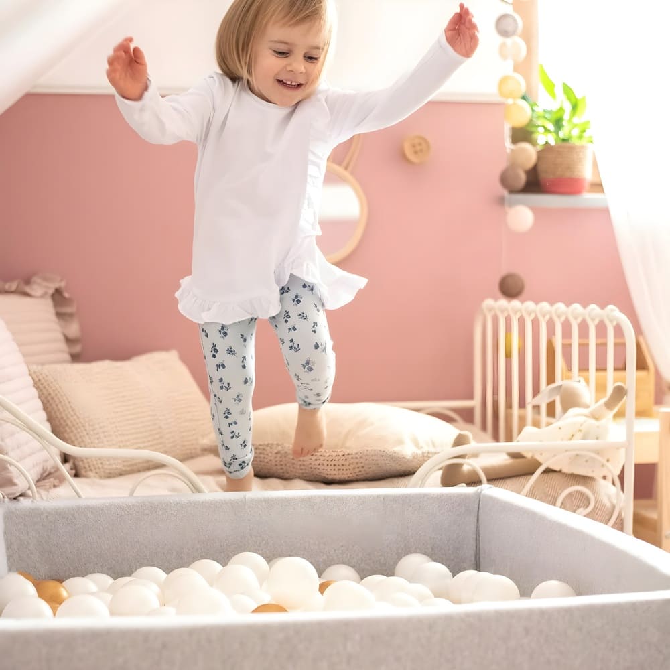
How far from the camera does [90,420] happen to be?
2309mm

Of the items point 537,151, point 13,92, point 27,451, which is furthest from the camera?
point 537,151

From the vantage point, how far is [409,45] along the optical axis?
2.93 metres

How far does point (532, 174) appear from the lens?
304 centimetres

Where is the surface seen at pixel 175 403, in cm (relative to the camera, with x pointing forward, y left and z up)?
(255, 45, -19)

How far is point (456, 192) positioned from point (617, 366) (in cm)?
80

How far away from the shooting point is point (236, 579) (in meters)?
1.23

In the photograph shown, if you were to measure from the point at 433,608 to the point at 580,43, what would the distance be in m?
1.89

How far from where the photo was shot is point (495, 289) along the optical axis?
10.0ft

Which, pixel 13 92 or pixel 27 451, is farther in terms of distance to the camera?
pixel 13 92

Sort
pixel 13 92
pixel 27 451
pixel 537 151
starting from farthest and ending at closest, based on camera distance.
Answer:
pixel 537 151, pixel 13 92, pixel 27 451

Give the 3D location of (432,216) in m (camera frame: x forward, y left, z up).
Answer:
(3.00, -0.32, 0.39)

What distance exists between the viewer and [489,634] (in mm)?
893

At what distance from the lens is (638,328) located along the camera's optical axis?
10.2 feet

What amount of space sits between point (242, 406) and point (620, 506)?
94cm

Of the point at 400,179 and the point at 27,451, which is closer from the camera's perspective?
the point at 27,451

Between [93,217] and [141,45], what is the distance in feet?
1.83

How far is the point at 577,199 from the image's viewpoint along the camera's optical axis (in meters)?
2.96

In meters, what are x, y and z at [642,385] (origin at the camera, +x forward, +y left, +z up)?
(2.74, -0.93, -0.15)

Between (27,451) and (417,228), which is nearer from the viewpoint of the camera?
(27,451)

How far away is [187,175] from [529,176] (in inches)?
44.5

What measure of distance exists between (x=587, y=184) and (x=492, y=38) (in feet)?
1.87

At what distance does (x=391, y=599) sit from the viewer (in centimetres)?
118
